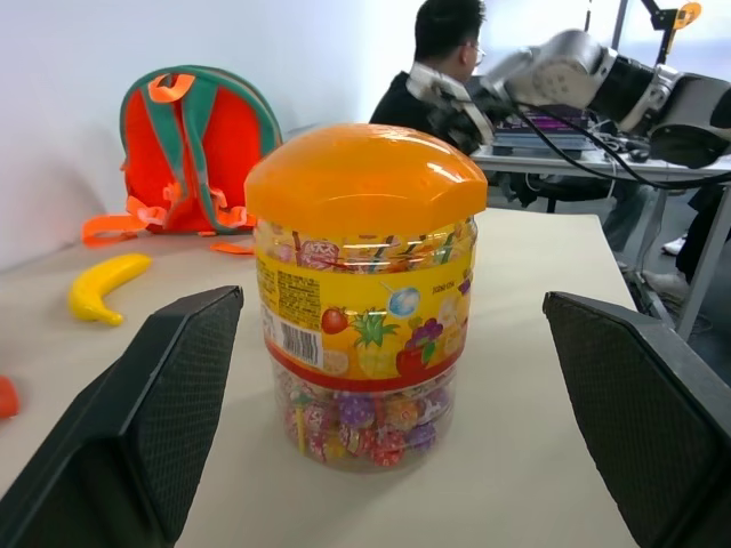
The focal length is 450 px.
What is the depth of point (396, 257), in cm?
21.6
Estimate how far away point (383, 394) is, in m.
0.239
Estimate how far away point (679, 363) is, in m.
0.065
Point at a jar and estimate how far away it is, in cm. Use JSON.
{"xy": [367, 287], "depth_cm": 21.8}
